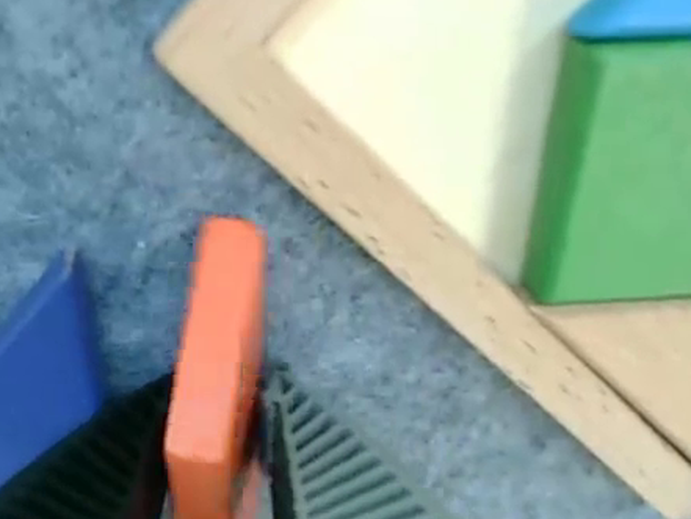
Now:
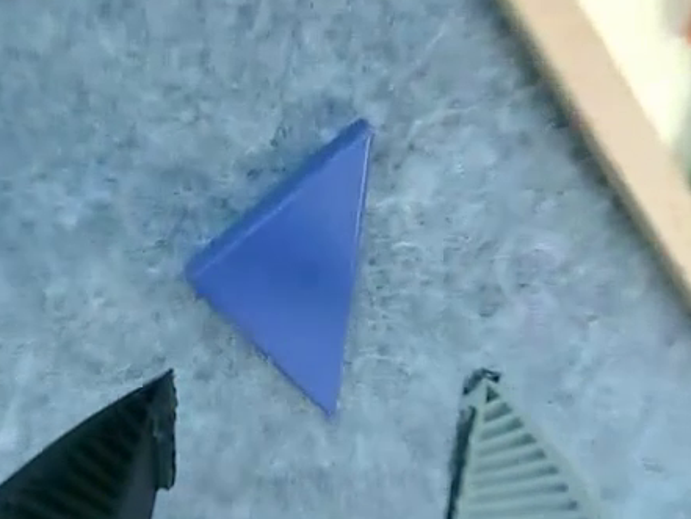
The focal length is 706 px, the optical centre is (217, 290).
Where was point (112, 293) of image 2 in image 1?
out of view
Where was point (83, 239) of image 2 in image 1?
out of view
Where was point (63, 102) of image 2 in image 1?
out of view
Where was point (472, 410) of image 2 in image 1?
on the gripper
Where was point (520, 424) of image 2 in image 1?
on the gripper
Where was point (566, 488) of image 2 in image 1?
on the gripper
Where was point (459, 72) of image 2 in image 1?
[181, 176]
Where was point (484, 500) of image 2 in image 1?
on the gripper
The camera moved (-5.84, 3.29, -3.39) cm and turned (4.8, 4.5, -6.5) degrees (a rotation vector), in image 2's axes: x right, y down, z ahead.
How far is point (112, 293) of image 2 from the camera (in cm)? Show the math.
Match in image 1: out of view, so can't triangulate
Depth: about 15.5 cm
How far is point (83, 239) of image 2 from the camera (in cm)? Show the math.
Match in image 1: out of view, so can't triangulate
Depth: about 15.0 cm
